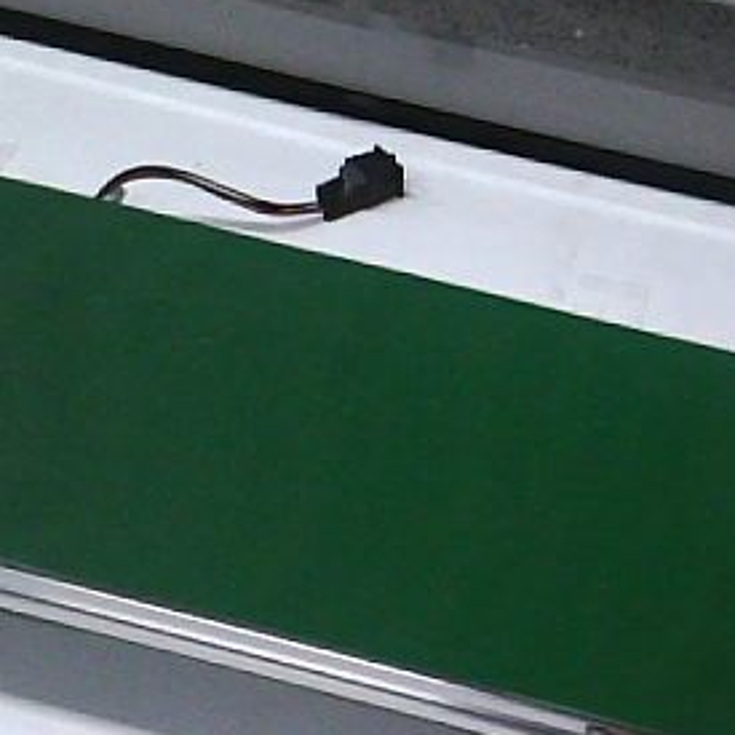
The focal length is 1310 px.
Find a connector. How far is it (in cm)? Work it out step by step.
Location: (367, 180)
Edges: (319, 198), (399, 168)
Span in pixels = √((399 - 319)² + (198 - 168)²) = 85 px
True span ≈ 3.7 cm
Depth = focal length · true span / span in pixels = 1310 · 3.7 / 85 = 57.0 cm
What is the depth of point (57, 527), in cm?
36.1
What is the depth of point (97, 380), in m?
0.396
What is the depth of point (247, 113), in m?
0.604
